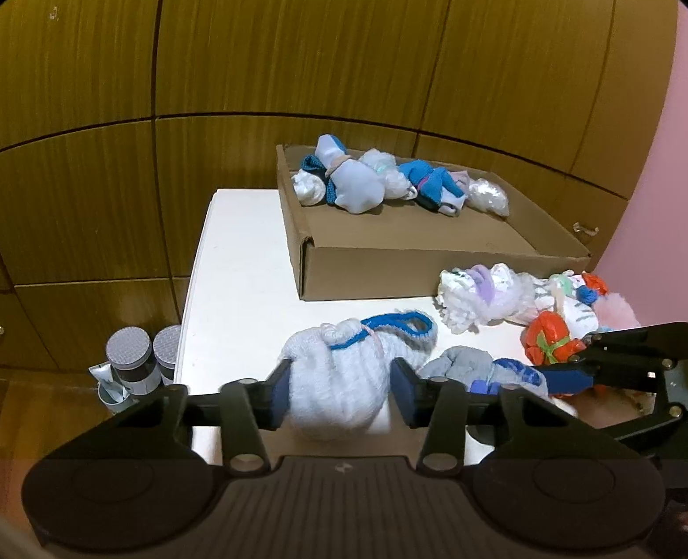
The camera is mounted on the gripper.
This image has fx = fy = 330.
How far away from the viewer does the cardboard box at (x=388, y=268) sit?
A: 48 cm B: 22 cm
B

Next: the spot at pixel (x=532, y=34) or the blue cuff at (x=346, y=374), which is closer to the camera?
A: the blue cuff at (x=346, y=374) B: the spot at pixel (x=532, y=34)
A

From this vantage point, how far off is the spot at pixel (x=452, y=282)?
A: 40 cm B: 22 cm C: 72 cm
B

